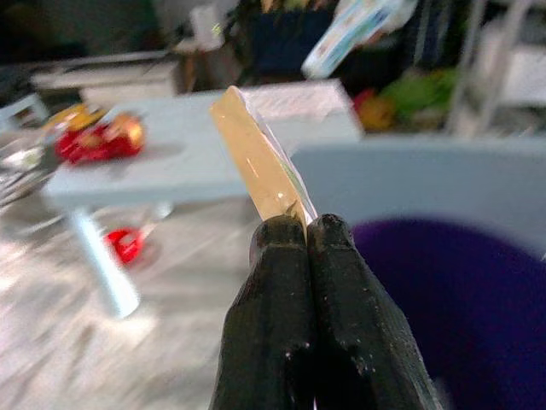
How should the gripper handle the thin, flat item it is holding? Keep a gentle but steady grip so that the item doesn't crease or slip out.
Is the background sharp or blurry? Blurry and out of focus.
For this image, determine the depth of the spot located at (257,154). 0.130 m
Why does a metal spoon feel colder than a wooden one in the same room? Metal conducts heat away from your hand faster than wood does.
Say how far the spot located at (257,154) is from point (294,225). 0.047 m
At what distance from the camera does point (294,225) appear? 0.091 m
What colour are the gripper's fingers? The gripper's fingers are black.
